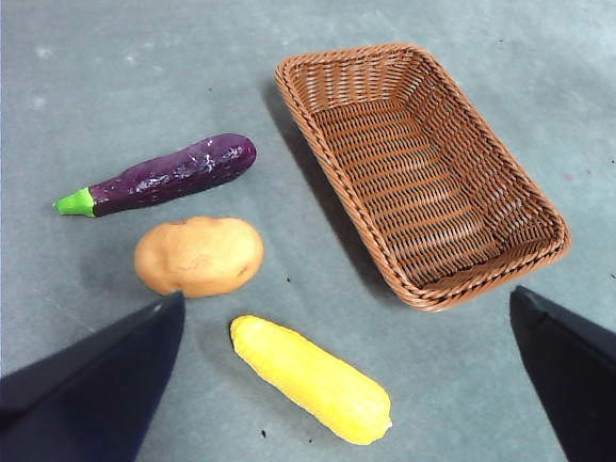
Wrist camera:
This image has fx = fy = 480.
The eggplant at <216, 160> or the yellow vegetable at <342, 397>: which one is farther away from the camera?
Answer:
eggplant
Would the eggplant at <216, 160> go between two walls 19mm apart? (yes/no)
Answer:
no
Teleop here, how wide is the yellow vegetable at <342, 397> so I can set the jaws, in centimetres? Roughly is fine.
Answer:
4
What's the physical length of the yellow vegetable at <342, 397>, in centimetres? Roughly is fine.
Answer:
13
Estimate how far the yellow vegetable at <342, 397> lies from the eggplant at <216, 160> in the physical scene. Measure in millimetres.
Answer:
229
